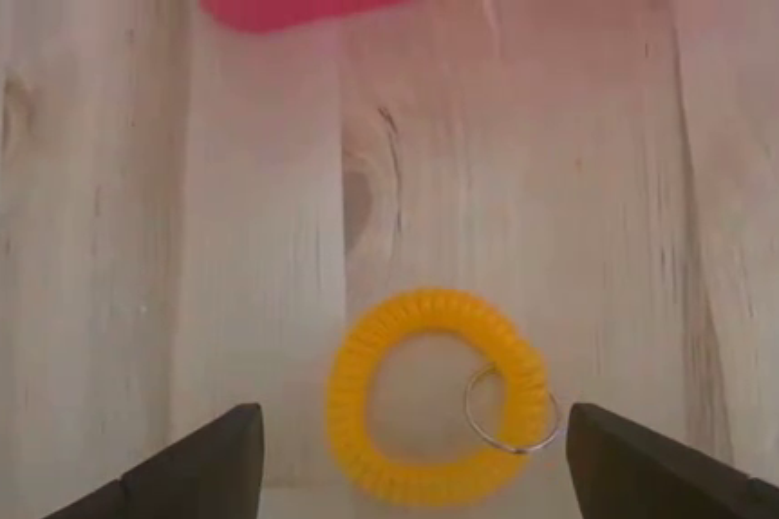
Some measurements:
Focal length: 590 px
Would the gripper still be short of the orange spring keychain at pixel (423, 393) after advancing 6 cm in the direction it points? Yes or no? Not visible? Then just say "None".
No

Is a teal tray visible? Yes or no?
No

